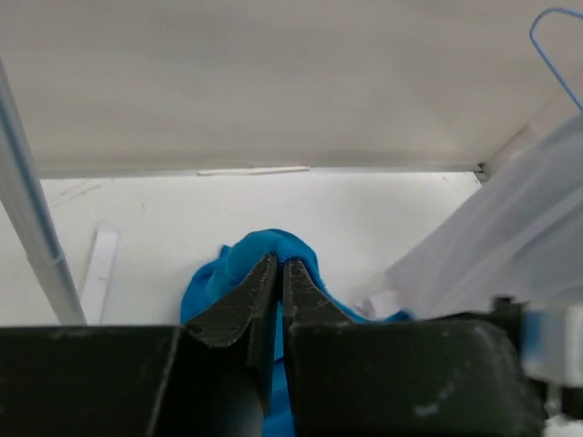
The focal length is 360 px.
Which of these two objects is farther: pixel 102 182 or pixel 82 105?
pixel 102 182

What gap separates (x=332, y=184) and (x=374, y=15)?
0.33 metres

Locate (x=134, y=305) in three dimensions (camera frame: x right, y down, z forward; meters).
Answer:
(-0.230, 0.118, 0.510)

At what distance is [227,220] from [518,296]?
0.46 metres

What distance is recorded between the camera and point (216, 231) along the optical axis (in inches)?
24.37

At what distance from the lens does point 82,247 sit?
1.760 feet

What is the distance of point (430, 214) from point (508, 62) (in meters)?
0.34

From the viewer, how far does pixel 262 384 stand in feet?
0.30

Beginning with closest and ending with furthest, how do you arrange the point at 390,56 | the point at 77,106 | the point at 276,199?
1. the point at 77,106
2. the point at 390,56
3. the point at 276,199

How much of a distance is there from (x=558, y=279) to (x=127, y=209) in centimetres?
62.2

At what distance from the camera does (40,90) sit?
1.631 feet

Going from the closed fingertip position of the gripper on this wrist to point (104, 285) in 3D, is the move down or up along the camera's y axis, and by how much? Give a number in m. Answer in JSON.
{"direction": "down", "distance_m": 0.071}

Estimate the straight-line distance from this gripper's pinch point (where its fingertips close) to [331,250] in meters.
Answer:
0.52

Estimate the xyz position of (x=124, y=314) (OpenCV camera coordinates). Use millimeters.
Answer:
(-239, 128, 499)

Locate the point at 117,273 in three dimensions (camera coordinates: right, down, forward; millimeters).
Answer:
(-263, 75, 529)

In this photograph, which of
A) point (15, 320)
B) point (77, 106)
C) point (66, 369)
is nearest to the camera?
point (66, 369)

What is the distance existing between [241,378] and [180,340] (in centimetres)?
2.6

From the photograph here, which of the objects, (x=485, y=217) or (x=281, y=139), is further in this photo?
(x=281, y=139)

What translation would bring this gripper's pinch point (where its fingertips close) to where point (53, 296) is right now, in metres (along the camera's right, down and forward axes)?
(-0.204, 0.047, 0.157)

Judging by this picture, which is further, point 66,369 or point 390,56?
point 390,56

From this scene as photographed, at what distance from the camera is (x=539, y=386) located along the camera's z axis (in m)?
0.23

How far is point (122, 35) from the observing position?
469mm

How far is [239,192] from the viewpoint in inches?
26.91

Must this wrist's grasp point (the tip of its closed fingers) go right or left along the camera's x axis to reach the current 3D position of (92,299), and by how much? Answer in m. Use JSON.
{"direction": "left", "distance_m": 0.269}

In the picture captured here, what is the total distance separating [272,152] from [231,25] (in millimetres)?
270

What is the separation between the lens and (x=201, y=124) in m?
0.62

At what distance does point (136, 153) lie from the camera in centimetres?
63.3
